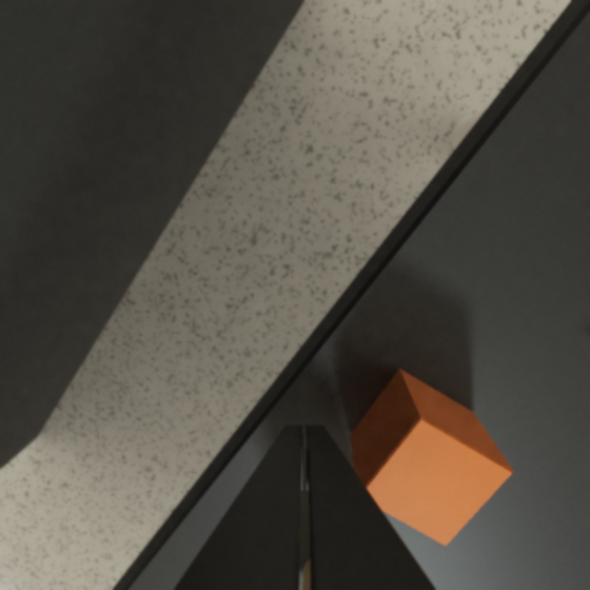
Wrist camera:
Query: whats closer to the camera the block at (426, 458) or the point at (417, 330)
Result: the block at (426, 458)
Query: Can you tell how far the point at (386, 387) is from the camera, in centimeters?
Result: around 17.9 centimeters
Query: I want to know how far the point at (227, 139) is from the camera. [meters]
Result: around 1.042 meters
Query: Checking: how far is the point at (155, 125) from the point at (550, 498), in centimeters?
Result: around 71.2 centimeters
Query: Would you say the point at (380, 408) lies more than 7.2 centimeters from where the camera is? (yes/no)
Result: yes
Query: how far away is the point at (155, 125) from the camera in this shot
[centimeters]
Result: around 67.7 centimeters
